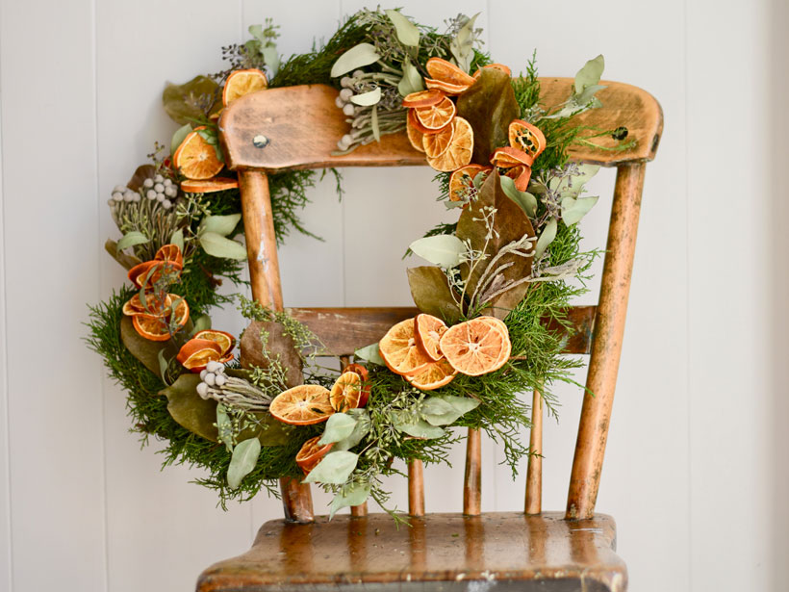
1. How far back from the lens is the stack of orange slices at x=445, y=349?
I'd say 91.9 cm.
2. What's the distance between the dried citrus slice at x=475, y=347 and the magnolia leaf at x=489, y=112?
The distance is about 22.7 cm.
3. Guess how far the dried citrus slice at x=475, y=347 is from the lens.
I'd estimate 91.8 cm.
